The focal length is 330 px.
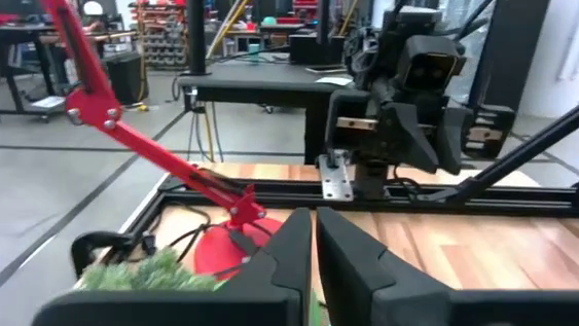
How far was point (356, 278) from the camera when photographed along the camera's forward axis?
6.4 cm

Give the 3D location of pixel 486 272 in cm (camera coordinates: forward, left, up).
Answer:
(45.4, -26.8, -14.8)

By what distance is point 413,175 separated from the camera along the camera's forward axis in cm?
68.9

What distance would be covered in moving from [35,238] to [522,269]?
202.1cm

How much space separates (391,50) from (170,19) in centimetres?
443.2

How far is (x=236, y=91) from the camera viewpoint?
2.786 ft

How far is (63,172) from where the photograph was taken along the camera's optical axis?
2303 millimetres

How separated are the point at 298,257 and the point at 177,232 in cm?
48.8

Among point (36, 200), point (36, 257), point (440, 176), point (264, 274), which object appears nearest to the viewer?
point (264, 274)

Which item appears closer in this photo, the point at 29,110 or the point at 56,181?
the point at 56,181

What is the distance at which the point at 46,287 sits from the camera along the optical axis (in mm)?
1364

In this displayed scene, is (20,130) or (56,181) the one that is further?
(20,130)

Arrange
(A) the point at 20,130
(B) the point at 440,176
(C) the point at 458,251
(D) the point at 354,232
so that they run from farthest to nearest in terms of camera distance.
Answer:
(A) the point at 20,130 > (B) the point at 440,176 > (C) the point at 458,251 > (D) the point at 354,232

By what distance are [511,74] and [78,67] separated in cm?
381.8

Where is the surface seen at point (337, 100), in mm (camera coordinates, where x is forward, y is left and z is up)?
(344, -50, 65)

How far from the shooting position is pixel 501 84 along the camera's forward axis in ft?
10.775

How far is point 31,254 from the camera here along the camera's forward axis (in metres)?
1.542

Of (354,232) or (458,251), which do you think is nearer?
(354,232)

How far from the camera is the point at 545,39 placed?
10.447 feet

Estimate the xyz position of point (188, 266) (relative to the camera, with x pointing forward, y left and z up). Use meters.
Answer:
(0.435, 0.133, -0.137)

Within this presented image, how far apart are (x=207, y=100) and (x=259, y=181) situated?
13.80 inches

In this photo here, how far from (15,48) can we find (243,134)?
2.332 m

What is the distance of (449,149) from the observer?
0.946 ft
